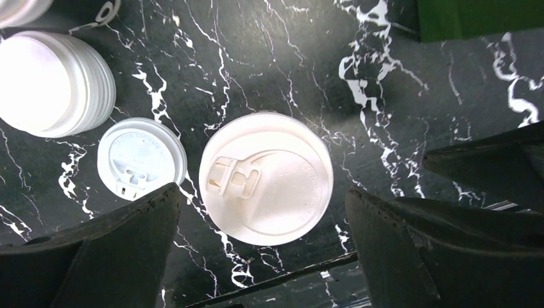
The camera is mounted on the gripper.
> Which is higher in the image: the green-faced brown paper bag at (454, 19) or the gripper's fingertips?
the green-faced brown paper bag at (454, 19)
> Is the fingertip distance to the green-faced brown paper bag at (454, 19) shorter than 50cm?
yes
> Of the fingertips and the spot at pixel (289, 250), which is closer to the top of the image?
the fingertips
